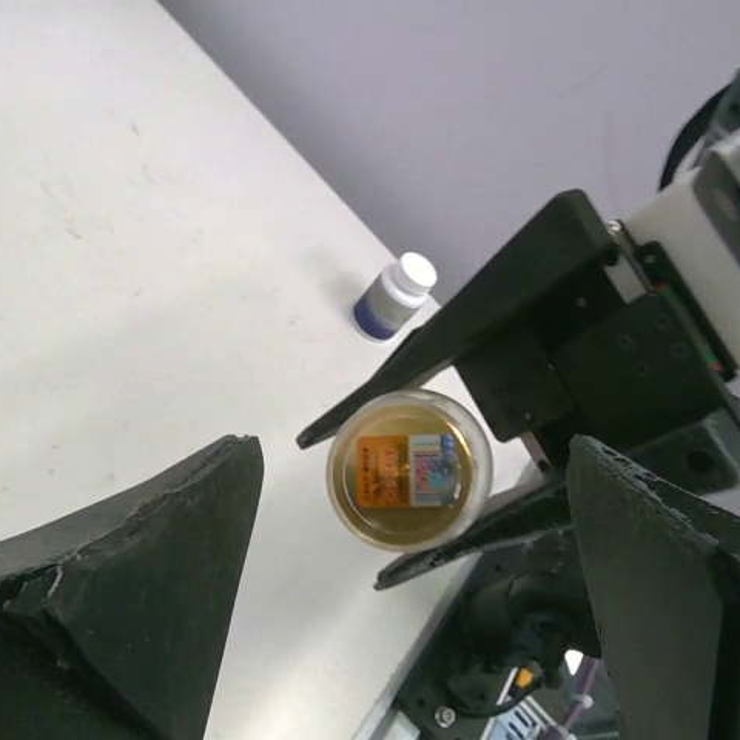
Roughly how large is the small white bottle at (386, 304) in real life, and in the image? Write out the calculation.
Actual size ≈ 9.2 cm
Edge pixels: (363, 331), (427, 260)
Apparent size = √((427 − 363)² + (331 − 260)²) = 96 px
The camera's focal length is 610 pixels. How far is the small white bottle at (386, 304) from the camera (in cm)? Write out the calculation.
Depth = focal length × actual size / apparent size = 610 × 9.2 / 96 = 58.5 cm
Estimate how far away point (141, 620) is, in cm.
8.6
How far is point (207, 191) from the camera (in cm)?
57.5
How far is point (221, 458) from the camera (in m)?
0.122
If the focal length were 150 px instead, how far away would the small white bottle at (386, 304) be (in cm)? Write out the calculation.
Depth = focal length × actual size / apparent size = 150 × 9.2 / 96 = 14.4 cm
